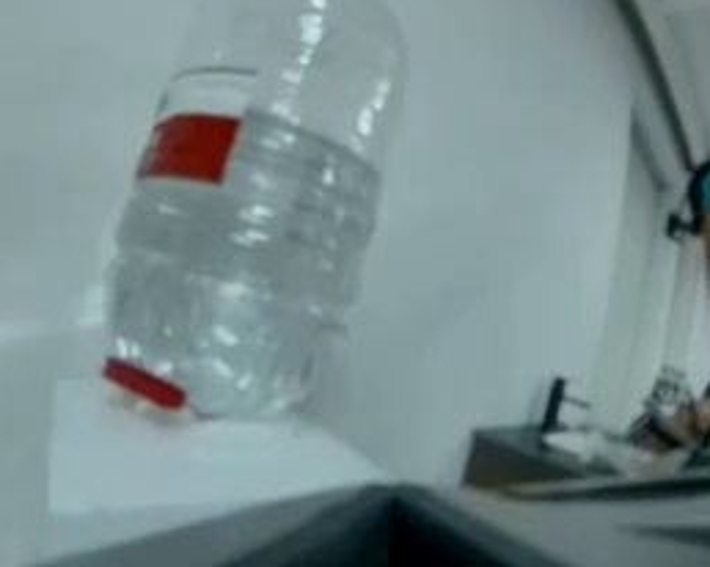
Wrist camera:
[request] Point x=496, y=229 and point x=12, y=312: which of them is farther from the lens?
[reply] Point x=496, y=229 is farther.
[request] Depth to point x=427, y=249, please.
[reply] Estimated at 88.6 cm.
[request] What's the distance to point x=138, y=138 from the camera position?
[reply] Estimated at 48.8 cm.
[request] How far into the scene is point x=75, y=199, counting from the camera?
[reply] It's 44.9 cm away.
